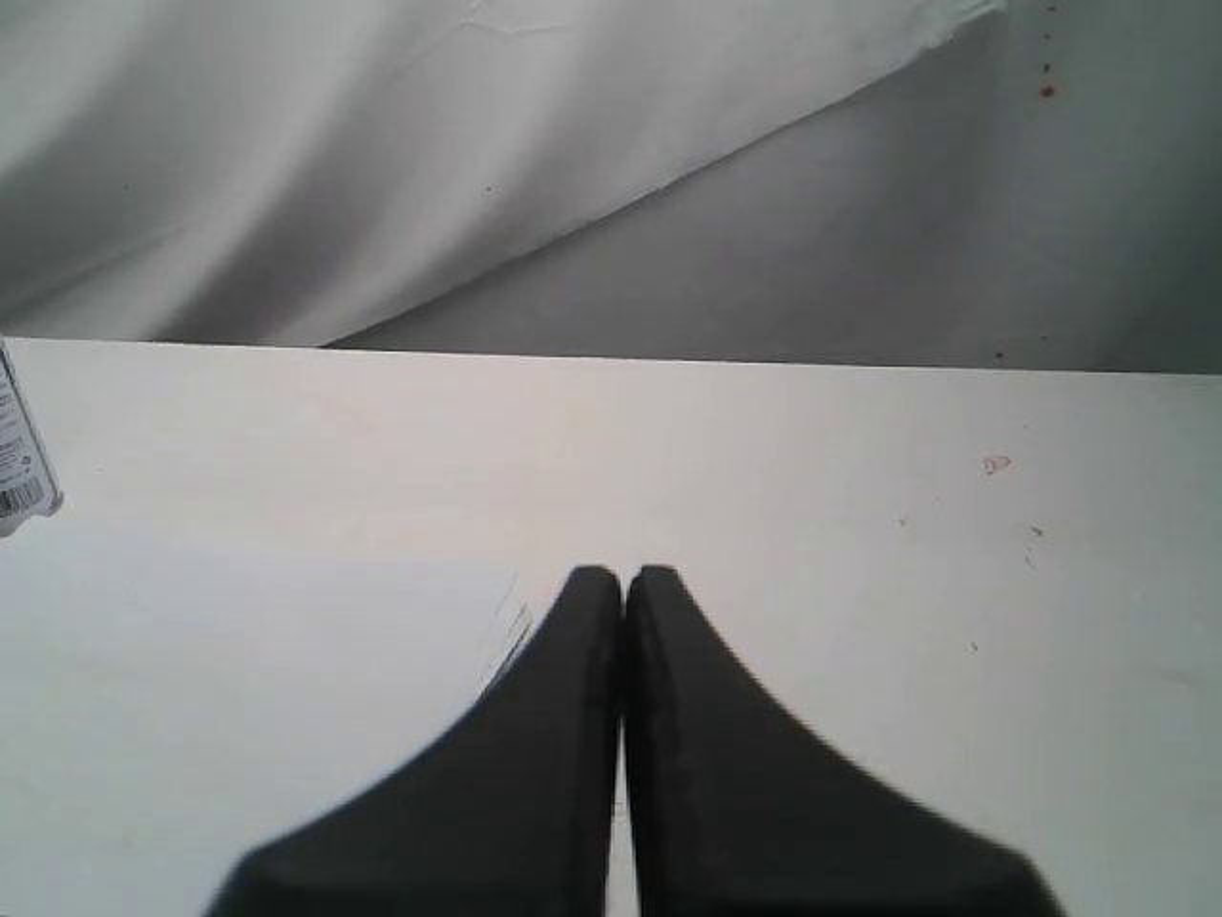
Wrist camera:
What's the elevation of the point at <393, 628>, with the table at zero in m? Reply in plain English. It's 0.00m up.
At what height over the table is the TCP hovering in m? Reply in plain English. I'd estimate 0.19m.
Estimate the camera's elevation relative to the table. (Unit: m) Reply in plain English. The camera is at 0.28m.
